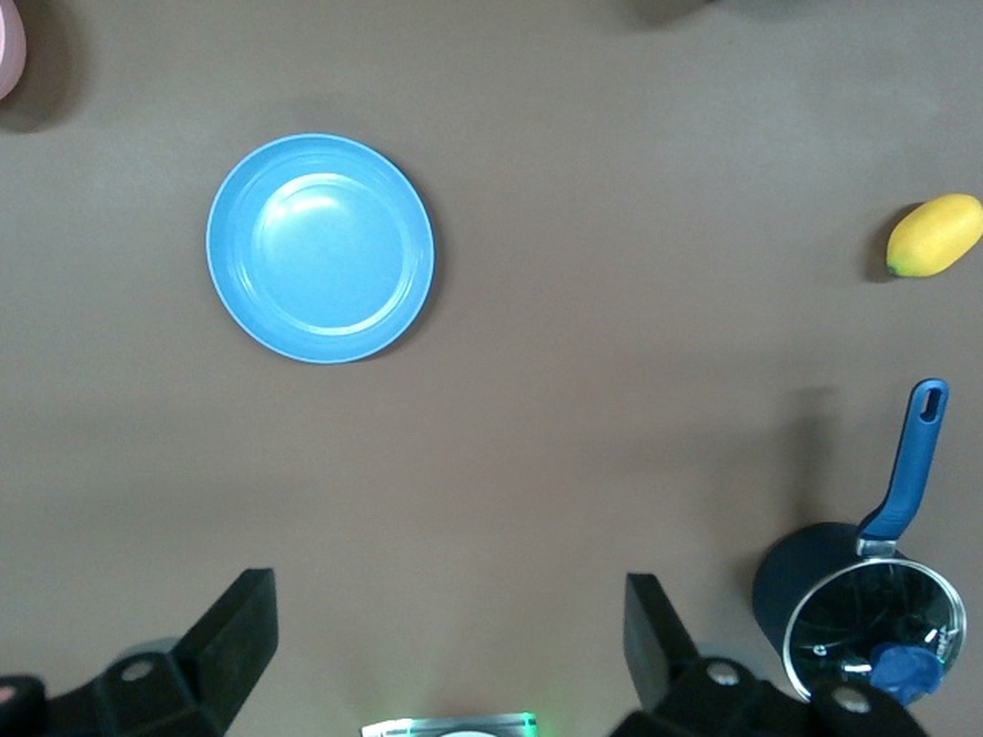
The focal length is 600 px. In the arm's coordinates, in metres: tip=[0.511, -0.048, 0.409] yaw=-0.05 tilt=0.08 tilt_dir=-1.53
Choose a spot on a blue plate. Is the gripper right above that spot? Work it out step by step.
Blue plate: at (318, 241)
Going straight down, the gripper lands at: (476, 348)
Offset right in the picture ≈ -0.141 m
Offset up in the picture ≈ 0.101 m
Picture right, in the arm's axes = (cos(yaw), sin(yaw)) = (cos(-0.05), sin(-0.05)) = (0.999, -0.050)
Picture up, in the arm's axes = (-sin(yaw), cos(yaw)) = (0.050, 0.999)
Move = offset right × picture right + offset up × picture up = -0.141 × (0.999, -0.050) + 0.101 × (0.050, 0.999) = (-0.136, 0.108) m
Target = tip + move = (0.511, -0.048) + (-0.136, 0.108) = (0.375, 0.060) m
Length of the move = √((-0.136)² + 0.108²) = 0.174 m
Lined up (within 0.02 m)? 0.174 ≥ 0.02, so no
